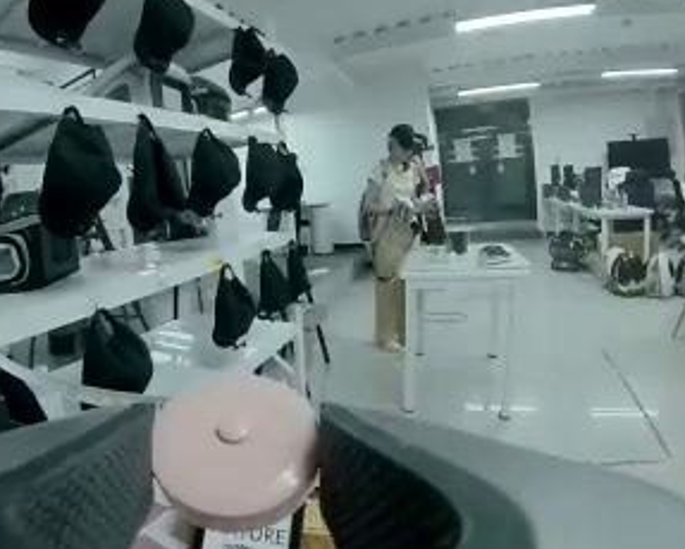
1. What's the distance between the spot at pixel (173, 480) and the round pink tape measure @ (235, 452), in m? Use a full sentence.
The round pink tape measure @ (235, 452) lies at a distance from the spot at pixel (173, 480) of about 0.02 m.
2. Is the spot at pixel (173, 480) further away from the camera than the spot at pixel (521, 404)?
No
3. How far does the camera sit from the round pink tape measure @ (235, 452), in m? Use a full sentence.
The distance between the lens and the round pink tape measure @ (235, 452) is 0.11 m.
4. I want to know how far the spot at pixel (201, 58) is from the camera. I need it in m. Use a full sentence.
The distance between the lens and the spot at pixel (201, 58) is 1.32 m.
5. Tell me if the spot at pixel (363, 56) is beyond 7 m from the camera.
No
